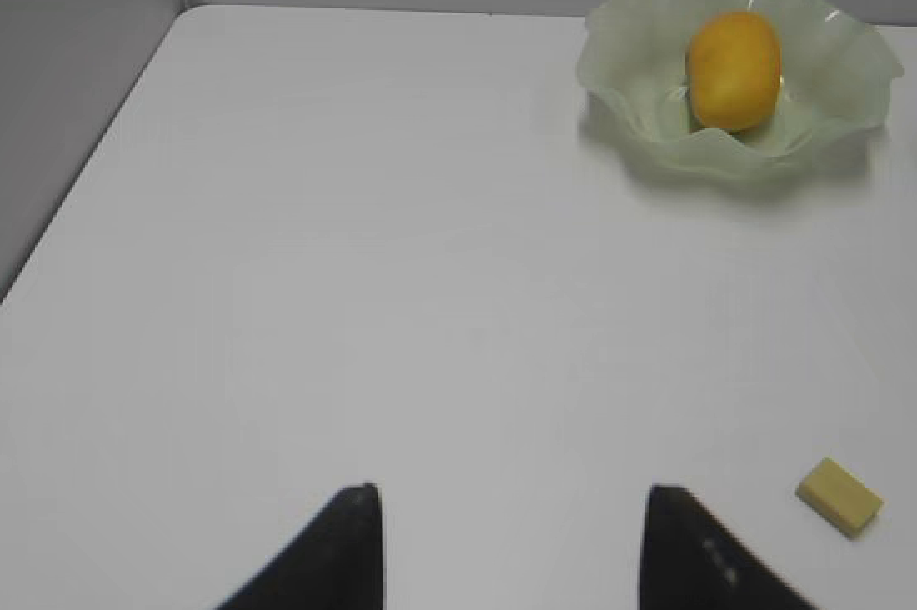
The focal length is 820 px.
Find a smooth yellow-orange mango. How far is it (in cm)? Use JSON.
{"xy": [734, 55], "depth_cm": 55.3}
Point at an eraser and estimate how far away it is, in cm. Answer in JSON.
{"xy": [827, 489], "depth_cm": 38.4}
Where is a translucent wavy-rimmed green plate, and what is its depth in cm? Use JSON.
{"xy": [837, 64], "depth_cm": 58.1}
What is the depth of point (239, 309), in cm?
47.2
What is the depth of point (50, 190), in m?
0.524
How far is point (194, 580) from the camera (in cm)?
36.5
